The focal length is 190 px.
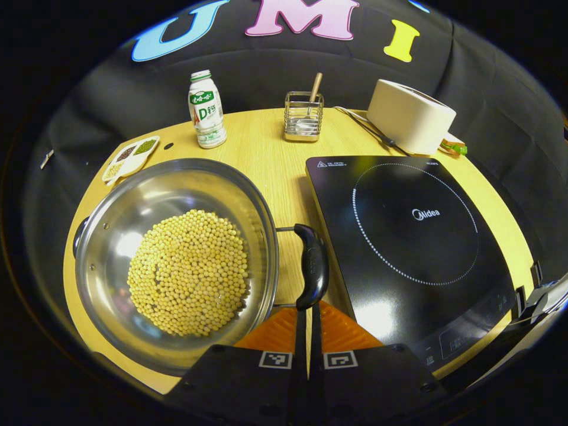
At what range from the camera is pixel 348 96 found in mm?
486

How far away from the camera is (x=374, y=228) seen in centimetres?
17.6

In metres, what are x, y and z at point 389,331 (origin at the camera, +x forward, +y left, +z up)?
(0.111, -0.085, -0.114)

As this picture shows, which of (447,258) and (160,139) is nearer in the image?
(447,258)

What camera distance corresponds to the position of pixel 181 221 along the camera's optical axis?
0.763 feet

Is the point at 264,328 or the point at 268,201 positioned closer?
the point at 264,328

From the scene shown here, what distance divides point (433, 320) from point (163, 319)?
28.7 cm

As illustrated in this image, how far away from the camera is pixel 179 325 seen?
15.3 cm

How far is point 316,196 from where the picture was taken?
20.7cm

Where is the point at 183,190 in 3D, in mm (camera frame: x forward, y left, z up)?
(239, 143, 36)

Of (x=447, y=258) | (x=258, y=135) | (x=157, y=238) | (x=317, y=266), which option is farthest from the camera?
(x=258, y=135)

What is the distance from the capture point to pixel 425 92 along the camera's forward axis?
15.25 inches

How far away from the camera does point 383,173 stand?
8.89 inches

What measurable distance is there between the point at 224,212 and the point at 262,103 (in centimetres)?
50.9

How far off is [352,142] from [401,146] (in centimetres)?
11.2

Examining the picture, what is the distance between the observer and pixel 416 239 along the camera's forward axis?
0.162 meters

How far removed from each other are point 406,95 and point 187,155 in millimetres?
489

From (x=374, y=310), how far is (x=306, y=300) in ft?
0.225

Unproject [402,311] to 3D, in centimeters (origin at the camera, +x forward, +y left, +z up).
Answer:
(12.0, -10.0, -9.9)

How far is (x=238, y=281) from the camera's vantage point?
0.616 ft

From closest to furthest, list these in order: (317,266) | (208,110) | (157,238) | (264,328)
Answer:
(264,328), (317,266), (157,238), (208,110)

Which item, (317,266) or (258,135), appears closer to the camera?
(317,266)

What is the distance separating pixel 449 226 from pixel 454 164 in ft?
1.096
